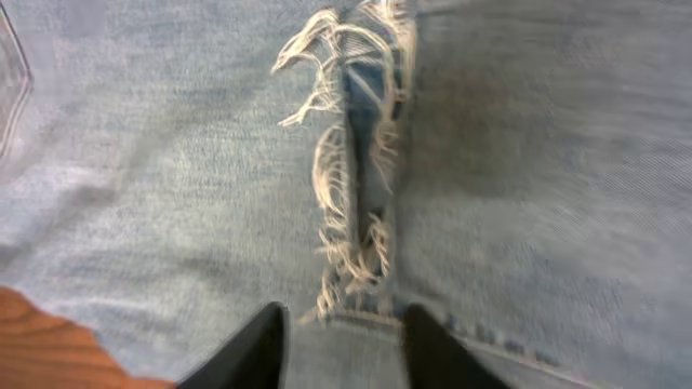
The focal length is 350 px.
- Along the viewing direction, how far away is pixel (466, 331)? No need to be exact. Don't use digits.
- six inches
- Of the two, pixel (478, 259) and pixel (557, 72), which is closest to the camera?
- pixel (557, 72)
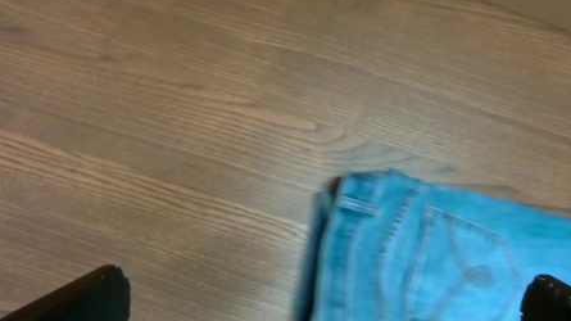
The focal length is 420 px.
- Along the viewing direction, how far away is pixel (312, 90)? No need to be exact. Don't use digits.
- twenty-one inches
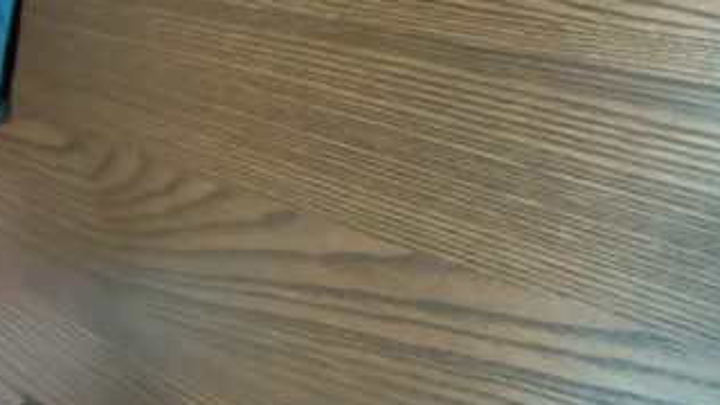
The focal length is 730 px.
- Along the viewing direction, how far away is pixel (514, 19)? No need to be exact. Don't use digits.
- eleven inches
